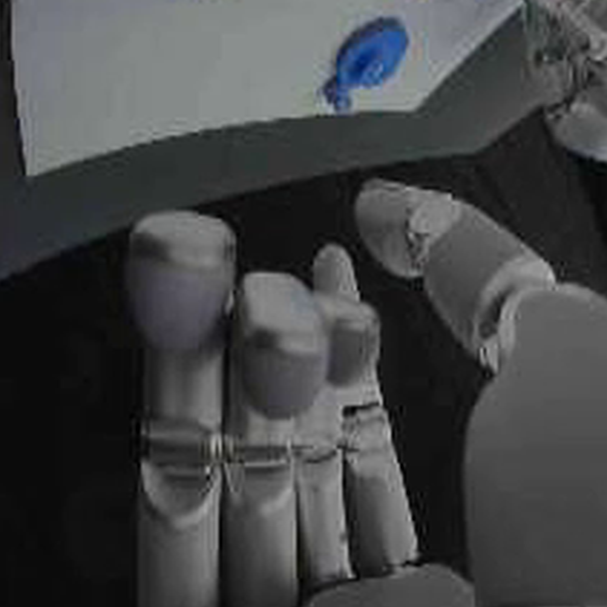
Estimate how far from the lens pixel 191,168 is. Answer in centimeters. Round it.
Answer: Looking through the camera, pixel 191,168 is about 32 centimeters away.
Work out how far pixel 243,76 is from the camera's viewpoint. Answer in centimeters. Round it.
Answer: Along the camera's viewing axis, pixel 243,76 is 25 centimeters out.
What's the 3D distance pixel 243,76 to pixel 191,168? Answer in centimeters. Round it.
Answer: The estimated distance from pixel 191,168 to pixel 243,76 is 10 centimeters.
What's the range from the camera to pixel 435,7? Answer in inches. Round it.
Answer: The distance between the lens and pixel 435,7 is 10 inches.
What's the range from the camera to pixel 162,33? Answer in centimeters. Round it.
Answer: The estimated depth of pixel 162,33 from the camera is 18 centimeters.
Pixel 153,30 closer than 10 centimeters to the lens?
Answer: No
